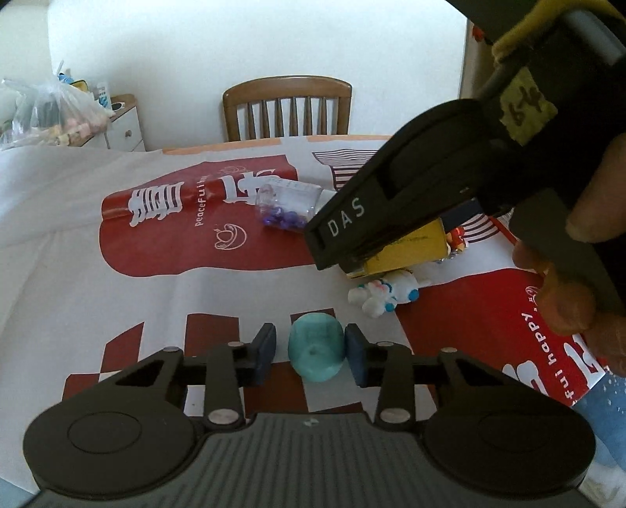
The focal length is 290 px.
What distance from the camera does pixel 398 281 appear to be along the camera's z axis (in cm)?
17.8

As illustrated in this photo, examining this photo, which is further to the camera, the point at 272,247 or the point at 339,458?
the point at 272,247

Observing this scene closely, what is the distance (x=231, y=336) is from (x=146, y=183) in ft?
0.826

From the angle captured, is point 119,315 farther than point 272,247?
No

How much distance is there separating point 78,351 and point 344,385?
17.8 centimetres

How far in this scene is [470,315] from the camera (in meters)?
0.179

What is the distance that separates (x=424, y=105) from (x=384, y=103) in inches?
7.40

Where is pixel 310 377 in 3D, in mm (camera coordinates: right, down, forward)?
(0, 58, 137)

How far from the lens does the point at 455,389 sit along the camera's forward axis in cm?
6.5

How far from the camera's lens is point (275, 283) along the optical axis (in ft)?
0.655

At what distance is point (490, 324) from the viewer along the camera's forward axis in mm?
172

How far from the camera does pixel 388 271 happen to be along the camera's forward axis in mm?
184

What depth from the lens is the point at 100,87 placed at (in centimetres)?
59.7

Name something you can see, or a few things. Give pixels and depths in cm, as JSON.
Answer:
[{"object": "teal rounded toy", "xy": [316, 351], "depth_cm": 13.4}]

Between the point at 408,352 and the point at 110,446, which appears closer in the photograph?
the point at 110,446

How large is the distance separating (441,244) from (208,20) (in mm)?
1013

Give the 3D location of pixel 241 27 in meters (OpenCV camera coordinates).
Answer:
(-0.226, -0.771, 0.723)

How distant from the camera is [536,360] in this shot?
5.75 inches
